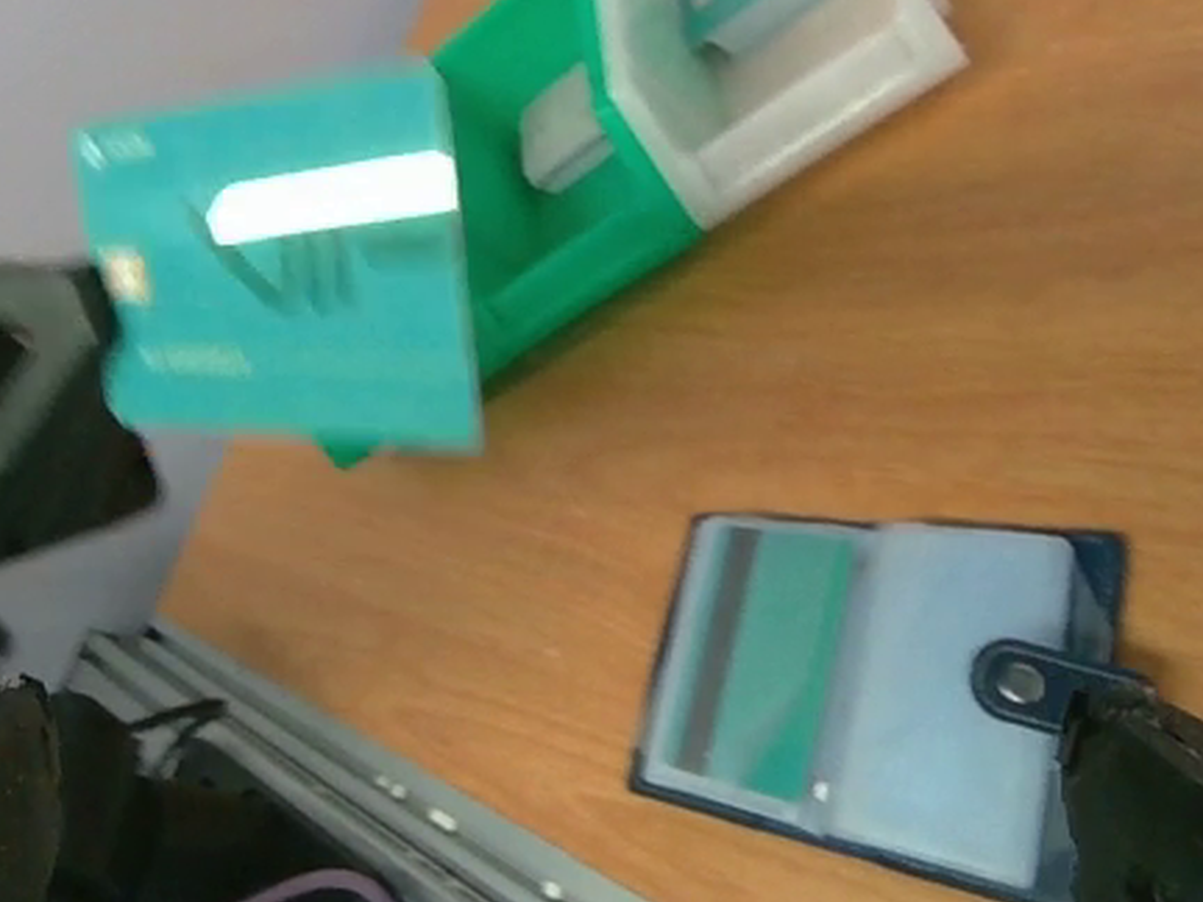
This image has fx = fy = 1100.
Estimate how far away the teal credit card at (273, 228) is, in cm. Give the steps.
Real size ~ 5.2 cm
Endpoints: (256, 99), (301, 435)
Size in pixels = sqrt((301 - 256)**2 + (435 - 99)**2) = 339 px
Distance from the camera = focal length * real size / size in pixels = 1100 * 5.2 / 339 = 16.9 cm
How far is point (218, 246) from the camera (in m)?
0.174
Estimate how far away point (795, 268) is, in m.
0.443
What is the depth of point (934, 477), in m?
0.358
